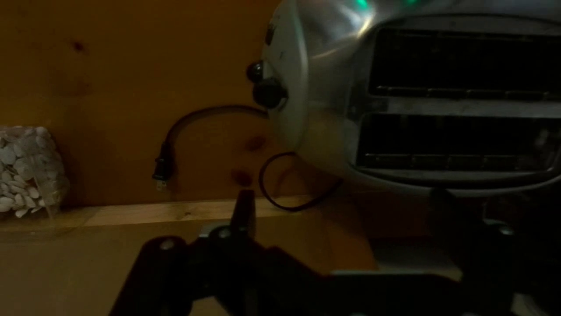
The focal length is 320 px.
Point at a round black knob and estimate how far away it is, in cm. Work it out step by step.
Location: (269, 92)
Opposite edges: (258, 82), (278, 104)
Span in pixels = sqrt((278 - 258)^2 + (104 - 82)^2) = 30 px
Real span: about 2.1 cm
Depth = focal length * real span / span in pixels = 320 * 2.1 / 30 = 22.4 cm
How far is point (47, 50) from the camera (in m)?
0.353
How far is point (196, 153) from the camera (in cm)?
41.4
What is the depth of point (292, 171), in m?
0.430
